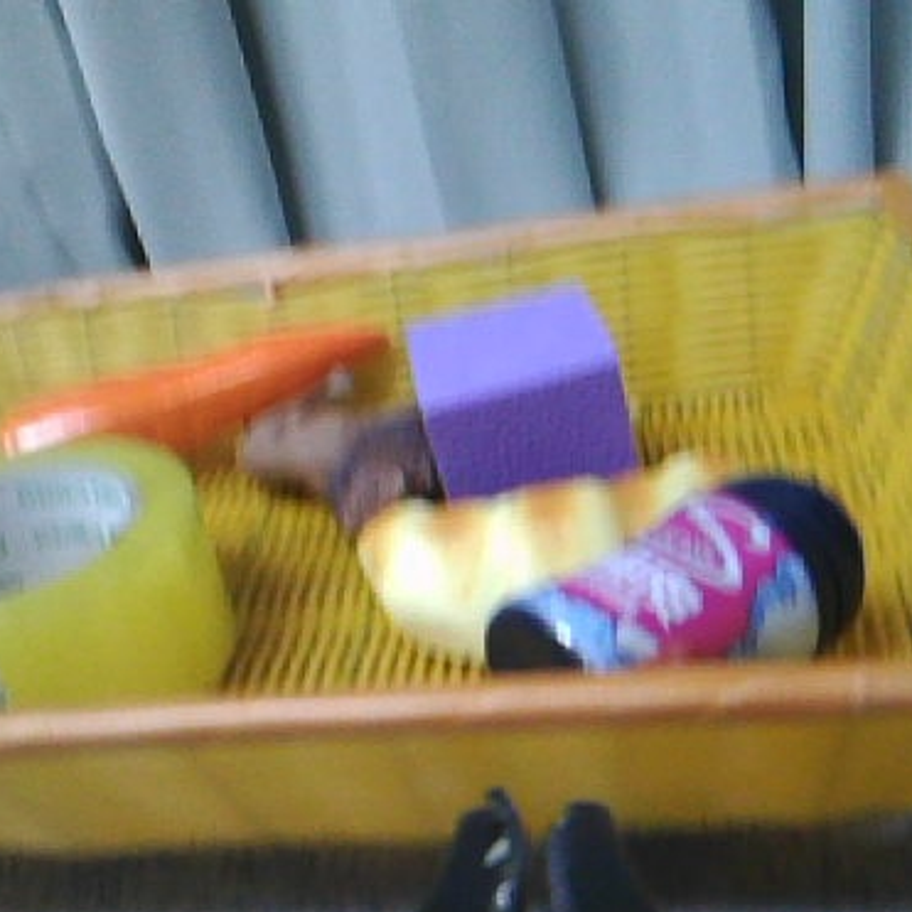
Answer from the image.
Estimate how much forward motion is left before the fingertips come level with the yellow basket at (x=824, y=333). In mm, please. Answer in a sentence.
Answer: Depth-wise, along the approach, the yellow basket at (x=824, y=333) lies in front of the fingers by 324 millimeters.
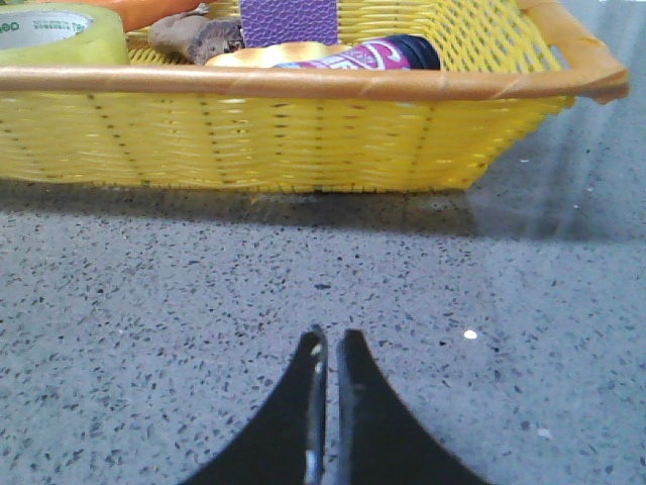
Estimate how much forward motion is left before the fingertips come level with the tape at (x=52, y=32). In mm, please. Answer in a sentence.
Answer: Depth-wise, along the approach, the tape at (x=52, y=32) lies in front of the fingers by 235 millimeters.
